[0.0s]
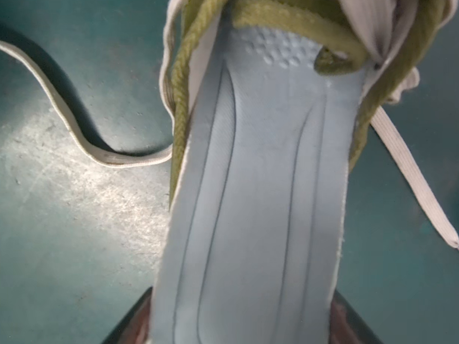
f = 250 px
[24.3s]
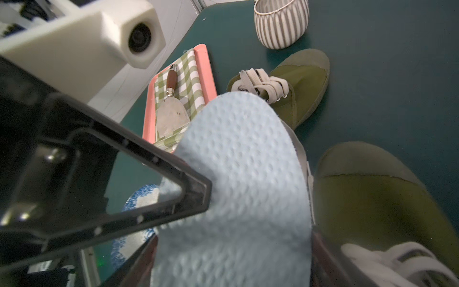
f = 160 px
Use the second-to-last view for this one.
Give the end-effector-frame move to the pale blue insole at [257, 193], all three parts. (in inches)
right: 0.2 inches, then up: 1.6 inches, then forward: 0.4 inches
